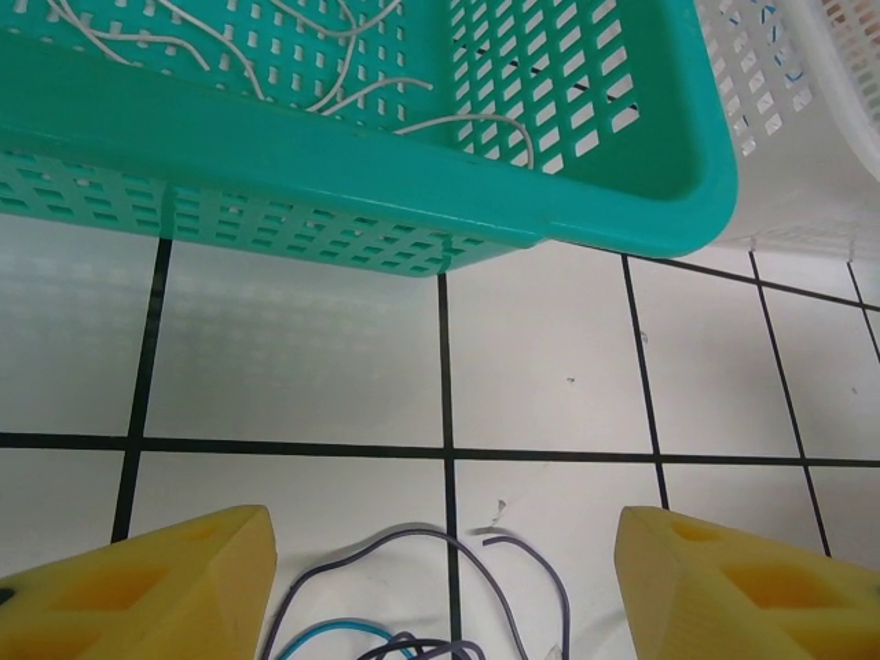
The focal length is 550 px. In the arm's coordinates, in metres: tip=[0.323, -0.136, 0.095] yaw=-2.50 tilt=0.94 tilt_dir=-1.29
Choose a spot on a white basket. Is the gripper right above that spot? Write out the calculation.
White basket: pixel (795, 62)
Where the gripper would land: (319, 543)
Gap right in the image ≈ 0.134 m
Gap up in the image ≈ 0.161 m
Image right, in the arm's axes = (cos(yaw), sin(yaw)) = (cos(-2.50), sin(-2.50)) = (-0.801, -0.598)
Image up, in the arm's axes = (-sin(yaw), cos(yaw)) = (0.598, -0.801)
Move = gap right · image right + gap up · image up = 0.134 · (-0.801, -0.598) + 0.161 · (0.598, -0.801) = (-0.011, -0.209) m
Goal = tip + move = (0.323, -0.136) + (-0.011, -0.209) = (0.312, -0.345) m
Length of the move = √((-0.011)² + (-0.209)²) = 0.209 m
Lined up (within 0.02 m)? 0.209 ≥ 0.02, so no
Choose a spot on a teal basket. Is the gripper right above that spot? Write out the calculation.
Teal basket: pixel (162, 145)
Where the gripper would land: (319, 543)
Gap right in the image ≈ -0.054 m
Gap up in the image ≈ 0.051 m
Image right, in the arm's axes = (cos(yaw), sin(yaw)) = (cos(-2.50), sin(-2.50)) = (-0.801, -0.598)
Image up, in the arm's axes = (-sin(yaw), cos(yaw)) = (0.598, -0.801)
Move = gap right · image right + gap up · image up = -0.054 · (-0.801, -0.598) + 0.051 · (0.598, -0.801) = (0.074, -0.009) m
Goal = tip + move = (0.323, -0.136) + (0.074, -0.009) = (0.397, -0.145) m
Length of the move = √(0.074² + (-0.009)²) = 0.075 m
Lined up (within 0.02 m)? 0.075 ≥ 0.02, so no
